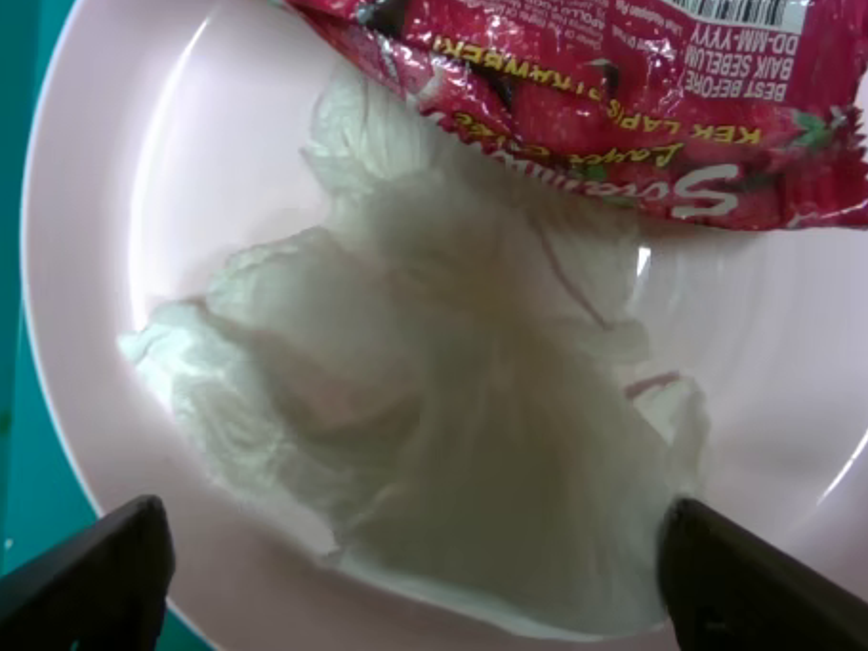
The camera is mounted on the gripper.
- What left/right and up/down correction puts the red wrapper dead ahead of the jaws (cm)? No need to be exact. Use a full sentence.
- Lining up the fingers on the red wrapper means moving them 4 cm to the right and 6 cm up.
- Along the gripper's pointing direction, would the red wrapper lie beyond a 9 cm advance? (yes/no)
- no
